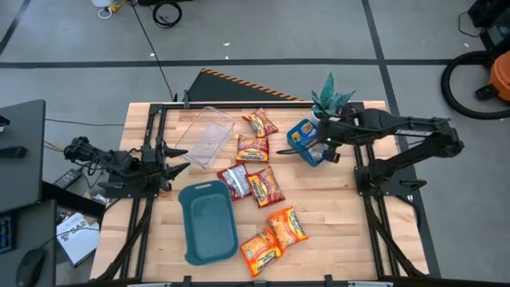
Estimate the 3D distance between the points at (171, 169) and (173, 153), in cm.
6.5
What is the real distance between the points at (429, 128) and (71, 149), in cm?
109.1
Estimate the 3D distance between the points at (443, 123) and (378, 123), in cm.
17.2
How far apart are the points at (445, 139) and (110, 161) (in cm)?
90.9
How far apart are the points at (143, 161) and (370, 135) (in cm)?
66.6
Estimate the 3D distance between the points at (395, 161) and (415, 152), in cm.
7.7
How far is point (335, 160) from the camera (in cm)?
80.0
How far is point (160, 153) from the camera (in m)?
0.822
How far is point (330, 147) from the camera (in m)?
0.808
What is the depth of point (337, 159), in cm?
80.1
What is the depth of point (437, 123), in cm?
64.4
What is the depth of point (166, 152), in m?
0.828
